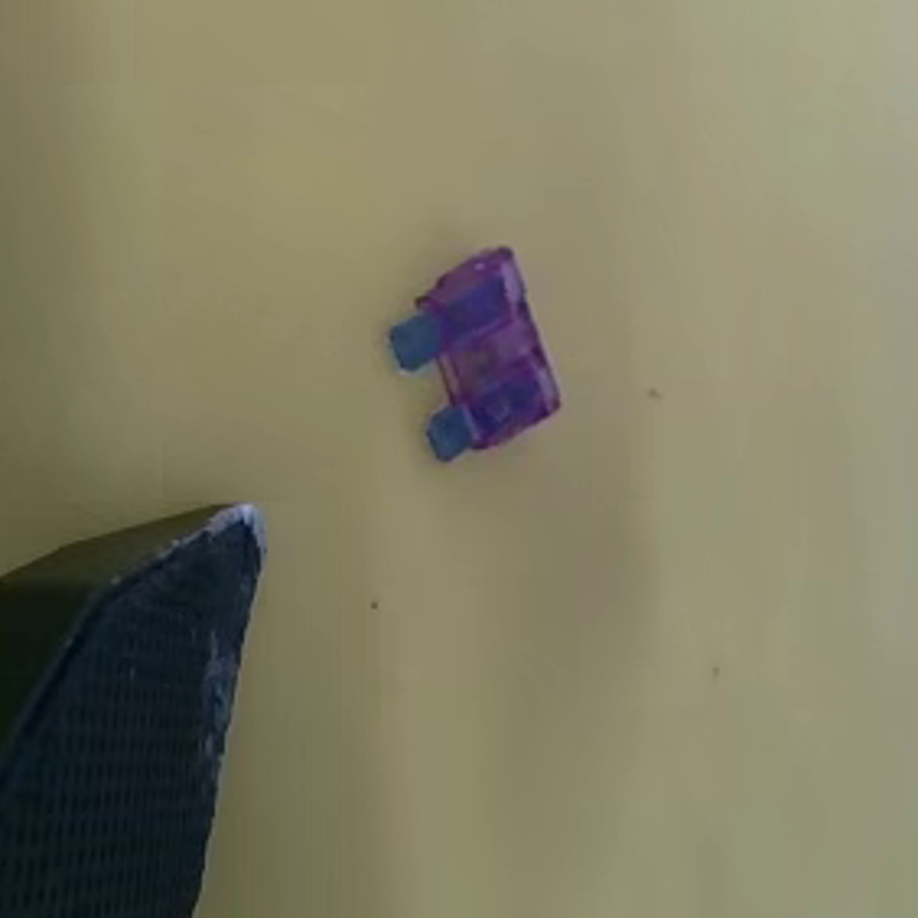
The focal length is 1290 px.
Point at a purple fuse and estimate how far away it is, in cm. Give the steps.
Location: (473, 327)
Edge pixels: (443, 278), (507, 439)
Apparent size = sqrt((507 - 443)**2 + (439 - 278)**2) = 173 px
True size ~ 1.7 cm
Depth = focal length * true size / apparent size = 1290 * 1.7 / 173 = 12.7 cm
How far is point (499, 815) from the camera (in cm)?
12.5
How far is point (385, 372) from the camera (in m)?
0.121
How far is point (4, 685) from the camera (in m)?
0.067
